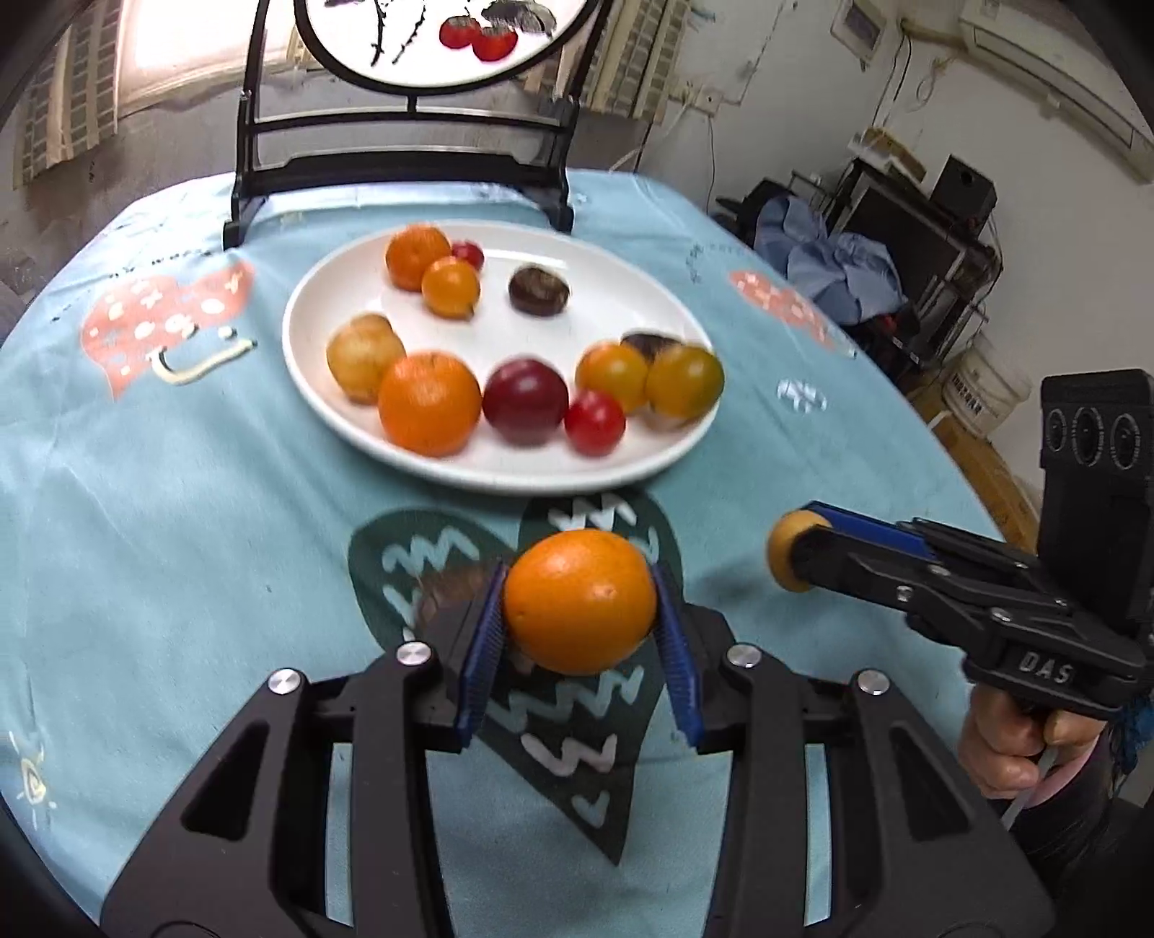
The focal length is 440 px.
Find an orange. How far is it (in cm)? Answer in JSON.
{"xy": [578, 594], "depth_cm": 9.5}
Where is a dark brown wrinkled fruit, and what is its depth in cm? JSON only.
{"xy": [539, 291], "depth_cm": 27.8}
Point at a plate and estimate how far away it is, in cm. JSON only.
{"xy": [614, 301], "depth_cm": 32.0}
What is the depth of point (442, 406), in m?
0.17
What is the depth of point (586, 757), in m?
0.13
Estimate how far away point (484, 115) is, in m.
0.35
